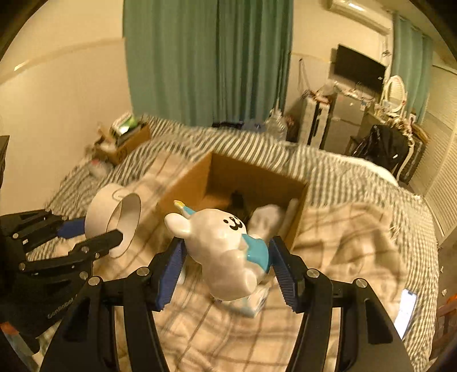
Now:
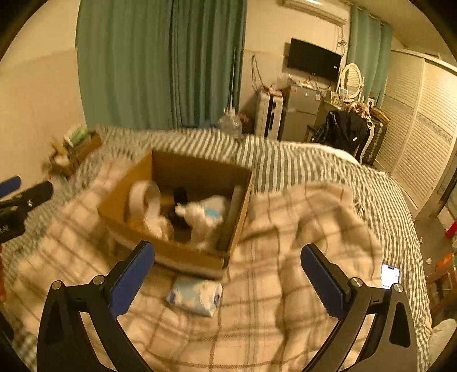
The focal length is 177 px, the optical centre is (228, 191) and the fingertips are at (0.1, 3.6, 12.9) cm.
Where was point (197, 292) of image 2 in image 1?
[246, 295]
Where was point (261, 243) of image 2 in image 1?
[306, 255]
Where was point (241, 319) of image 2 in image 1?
[280, 322]
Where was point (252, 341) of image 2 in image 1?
[287, 343]
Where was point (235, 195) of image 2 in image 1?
[290, 208]
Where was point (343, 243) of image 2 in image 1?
[376, 264]
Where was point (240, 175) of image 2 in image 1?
[296, 188]
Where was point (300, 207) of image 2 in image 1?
[344, 226]
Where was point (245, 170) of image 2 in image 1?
[300, 183]
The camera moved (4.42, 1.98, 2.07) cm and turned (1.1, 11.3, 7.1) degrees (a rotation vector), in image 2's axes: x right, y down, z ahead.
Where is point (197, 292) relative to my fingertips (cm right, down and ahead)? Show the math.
In image 1: (246, 295)
Lens distortion: too large to triangulate
Depth by eye ≈ 22.0 cm
Right of the camera ≈ -4.4 cm
Down from the camera ≈ 14.4 cm
Offset = (right, down, depth) - fingertips = (-4.4, 14.4, 22.0) - (0.1, 3.6, 12.9) = (-4.5, 10.8, 9.1) cm
Between the fingers? no
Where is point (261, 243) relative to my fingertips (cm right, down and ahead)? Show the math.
In image 1: (306, 255)
Lens distortion: too large to triangulate
Depth by eye ≈ 30.8 cm
Right of the camera ≈ 6.0 cm
Down from the camera ≈ 9.4 cm
Offset = (right, down, depth) - fingertips = (6.0, 9.4, 30.8) - (0.1, 3.6, 12.9) = (5.9, 5.8, 17.9) cm
Between the fingers? no
